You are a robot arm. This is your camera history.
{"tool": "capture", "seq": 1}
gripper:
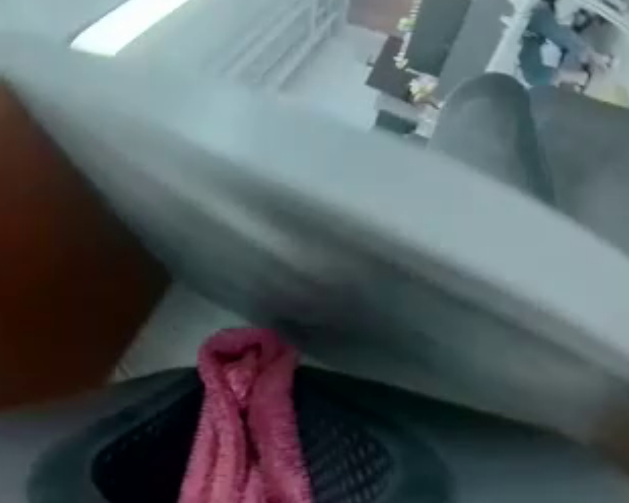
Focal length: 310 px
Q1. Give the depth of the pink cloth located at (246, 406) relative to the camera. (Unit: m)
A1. 0.09 m.

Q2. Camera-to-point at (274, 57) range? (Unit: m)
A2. 3.40 m.

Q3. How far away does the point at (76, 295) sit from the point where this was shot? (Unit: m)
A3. 0.09 m.

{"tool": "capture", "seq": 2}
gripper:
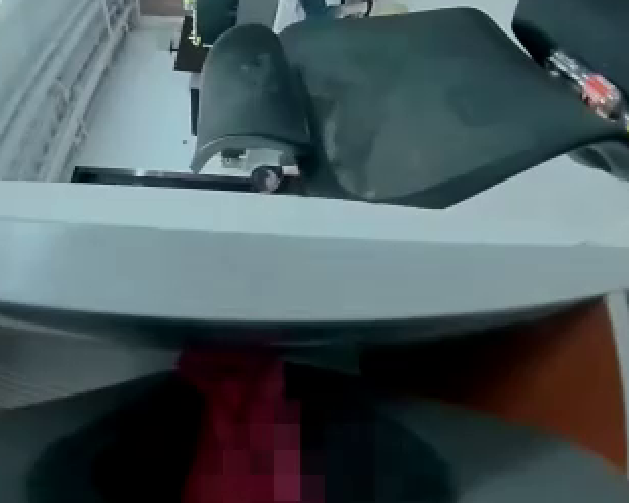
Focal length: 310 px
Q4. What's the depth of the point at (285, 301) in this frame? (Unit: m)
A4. 0.05 m.

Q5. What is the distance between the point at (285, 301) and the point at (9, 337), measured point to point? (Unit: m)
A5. 0.17 m.

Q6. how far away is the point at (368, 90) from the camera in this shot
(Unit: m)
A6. 0.44 m.

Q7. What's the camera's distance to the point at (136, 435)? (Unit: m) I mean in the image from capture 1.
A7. 0.06 m.

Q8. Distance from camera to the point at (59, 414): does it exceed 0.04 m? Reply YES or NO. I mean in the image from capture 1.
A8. YES.

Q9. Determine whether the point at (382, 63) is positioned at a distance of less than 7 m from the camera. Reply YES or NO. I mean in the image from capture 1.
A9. YES.

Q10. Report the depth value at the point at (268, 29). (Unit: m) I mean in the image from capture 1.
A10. 2.98 m.

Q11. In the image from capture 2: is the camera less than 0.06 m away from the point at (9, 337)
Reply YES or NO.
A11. NO.

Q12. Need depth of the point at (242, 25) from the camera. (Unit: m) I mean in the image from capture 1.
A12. 2.56 m.

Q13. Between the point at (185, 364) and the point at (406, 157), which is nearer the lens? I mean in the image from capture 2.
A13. The point at (185, 364).

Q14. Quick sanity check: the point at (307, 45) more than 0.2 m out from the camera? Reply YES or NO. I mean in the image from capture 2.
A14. YES.

